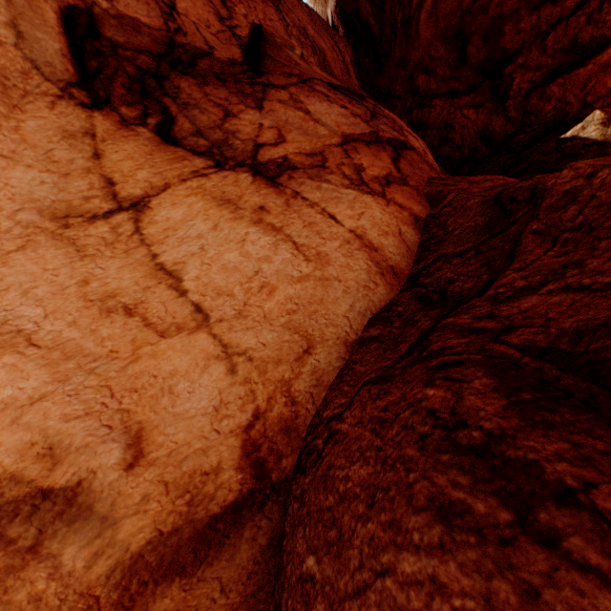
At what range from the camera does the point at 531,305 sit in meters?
2.05

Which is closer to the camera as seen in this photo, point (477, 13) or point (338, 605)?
point (338, 605)

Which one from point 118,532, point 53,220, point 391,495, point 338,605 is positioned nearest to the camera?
point 391,495

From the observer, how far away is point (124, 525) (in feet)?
8.73

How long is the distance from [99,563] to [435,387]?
3159mm

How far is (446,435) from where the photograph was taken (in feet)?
5.16

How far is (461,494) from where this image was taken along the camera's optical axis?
1361mm

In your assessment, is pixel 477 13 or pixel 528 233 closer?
pixel 528 233

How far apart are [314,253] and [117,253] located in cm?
208

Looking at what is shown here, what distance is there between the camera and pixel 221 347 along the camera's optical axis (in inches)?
122

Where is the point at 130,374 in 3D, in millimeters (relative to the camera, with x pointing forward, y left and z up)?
(2809, 1611, -636)

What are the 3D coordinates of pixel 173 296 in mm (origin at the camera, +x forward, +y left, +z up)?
(3102, 1342, 92)

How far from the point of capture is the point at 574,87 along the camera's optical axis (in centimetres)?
949

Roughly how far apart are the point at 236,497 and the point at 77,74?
5197 millimetres

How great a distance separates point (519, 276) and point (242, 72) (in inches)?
221

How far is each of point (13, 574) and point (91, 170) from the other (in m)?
3.91

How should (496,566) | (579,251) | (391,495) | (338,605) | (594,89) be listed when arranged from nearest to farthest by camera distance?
(496,566), (391,495), (338,605), (579,251), (594,89)

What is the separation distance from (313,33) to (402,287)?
342 inches

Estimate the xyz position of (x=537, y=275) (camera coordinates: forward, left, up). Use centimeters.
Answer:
(215, -164, 21)

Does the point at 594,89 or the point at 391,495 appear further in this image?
the point at 594,89

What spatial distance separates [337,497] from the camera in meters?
2.17

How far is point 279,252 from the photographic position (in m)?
3.50

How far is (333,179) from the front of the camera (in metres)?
4.19
